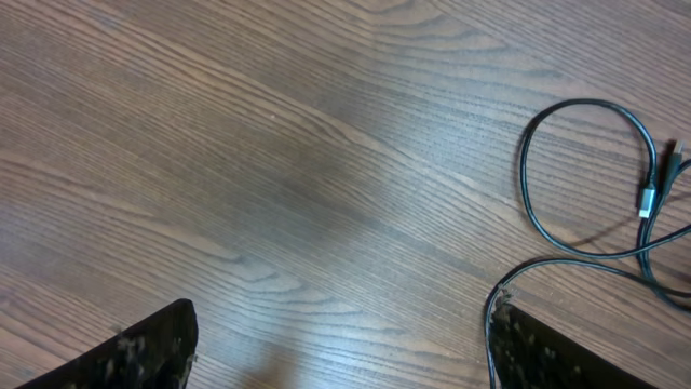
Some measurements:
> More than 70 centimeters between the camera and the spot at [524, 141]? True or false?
False
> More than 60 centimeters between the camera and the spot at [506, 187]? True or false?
False
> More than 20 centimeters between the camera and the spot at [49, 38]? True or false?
True
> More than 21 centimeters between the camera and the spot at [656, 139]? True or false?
True
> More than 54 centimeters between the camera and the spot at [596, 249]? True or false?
False
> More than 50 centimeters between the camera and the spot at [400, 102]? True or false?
False
